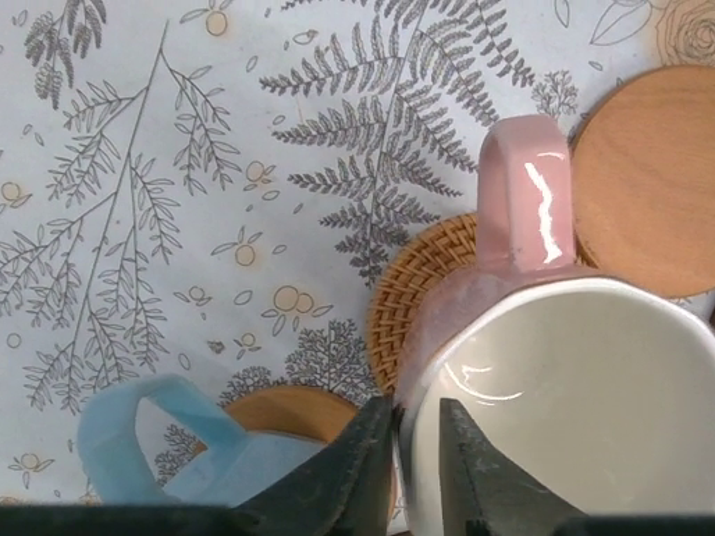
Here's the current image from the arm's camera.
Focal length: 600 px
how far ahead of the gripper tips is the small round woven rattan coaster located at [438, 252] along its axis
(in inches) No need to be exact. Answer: 4 in or so.
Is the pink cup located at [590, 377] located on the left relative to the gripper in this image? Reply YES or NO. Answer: NO
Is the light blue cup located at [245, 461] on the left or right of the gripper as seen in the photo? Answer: Left.
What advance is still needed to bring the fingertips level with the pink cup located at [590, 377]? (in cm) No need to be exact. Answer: The pink cup located at [590, 377] is 2 cm ahead.
